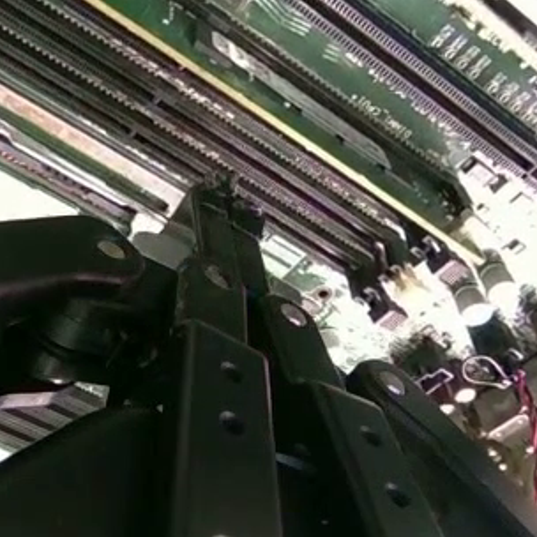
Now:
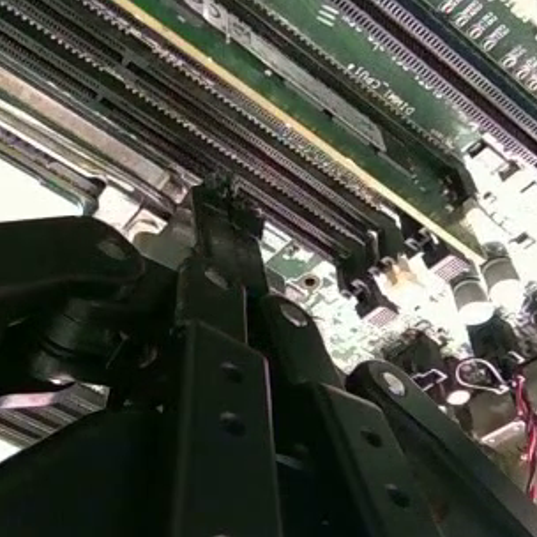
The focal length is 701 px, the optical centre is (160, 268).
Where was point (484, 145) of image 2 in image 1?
[475, 161]
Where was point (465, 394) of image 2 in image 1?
[471, 392]
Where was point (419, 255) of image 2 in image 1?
[423, 262]
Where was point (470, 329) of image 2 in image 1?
[472, 331]
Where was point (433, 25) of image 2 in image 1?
[425, 58]
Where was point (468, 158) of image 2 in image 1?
[462, 173]
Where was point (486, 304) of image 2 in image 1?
[485, 306]
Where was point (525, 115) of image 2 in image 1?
[510, 133]
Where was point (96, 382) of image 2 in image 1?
on the gripper
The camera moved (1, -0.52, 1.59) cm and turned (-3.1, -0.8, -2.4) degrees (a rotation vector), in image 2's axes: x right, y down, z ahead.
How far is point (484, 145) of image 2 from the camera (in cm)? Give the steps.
Match in image 1: (475, 161)
Lens distortion: small
With the camera's turn undone = (475, 161) rotated by (3.1, 0.8, 2.4) degrees = (495, 135)
Parallax in x = 495 - 484 = 11 px
Pixels from centre = 495 - 160 = 335 px
Depth = (focal length * move right - pixels from centre * move ahead) / parallax = (701 * 1 - 335 * 1.59) / 11 = (701 - 532.65) / 11 = 168.35 / 11 = 15.3 cm
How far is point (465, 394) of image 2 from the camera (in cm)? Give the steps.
Match in image 1: (471, 392)
Lens distortion: small
With the camera's turn undone = (471, 392) rotated by (3.1, 0.8, 2.4) degrees = (475, 367)
Parallax in y = 367 - 394 = -27 px
Pixels from centre = 367 - 268 = 99 px
Depth = (focal length * move down - pixels from centre * move ahead) / parallax = (701 * (-0.52) - 99 * 1.59) / (-27) = (-364.52 - 157.41) / (-27) = -521.93 / (-27) = 19.3 cm
